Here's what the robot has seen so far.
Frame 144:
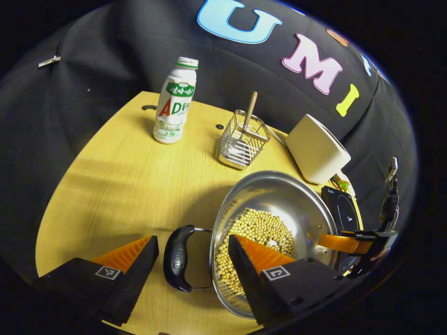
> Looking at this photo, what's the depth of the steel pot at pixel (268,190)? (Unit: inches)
10.2 inches.
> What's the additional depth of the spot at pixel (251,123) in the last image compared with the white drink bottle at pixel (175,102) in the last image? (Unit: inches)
13.4 inches.
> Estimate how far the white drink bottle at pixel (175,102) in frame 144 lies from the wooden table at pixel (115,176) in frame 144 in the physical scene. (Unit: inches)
6.5 inches.
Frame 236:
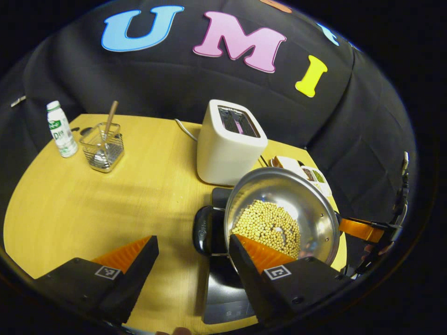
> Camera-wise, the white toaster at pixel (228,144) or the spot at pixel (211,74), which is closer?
The white toaster at pixel (228,144).
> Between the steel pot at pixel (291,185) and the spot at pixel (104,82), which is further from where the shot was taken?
The spot at pixel (104,82).
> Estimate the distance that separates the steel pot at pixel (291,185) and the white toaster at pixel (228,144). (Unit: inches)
6.8 inches.
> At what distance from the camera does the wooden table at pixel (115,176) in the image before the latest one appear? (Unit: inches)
7.0 inches.
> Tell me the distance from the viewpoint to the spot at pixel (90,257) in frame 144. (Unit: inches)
3.4 inches.
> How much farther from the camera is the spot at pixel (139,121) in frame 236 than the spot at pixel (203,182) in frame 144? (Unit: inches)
9.1 inches.
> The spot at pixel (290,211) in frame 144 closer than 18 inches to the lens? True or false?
True.
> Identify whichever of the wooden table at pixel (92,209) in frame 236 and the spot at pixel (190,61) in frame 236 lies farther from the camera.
The spot at pixel (190,61) in frame 236.
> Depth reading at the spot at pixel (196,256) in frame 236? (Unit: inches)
9.1 inches.
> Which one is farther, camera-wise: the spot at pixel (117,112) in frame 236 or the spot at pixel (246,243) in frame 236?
The spot at pixel (117,112) in frame 236.
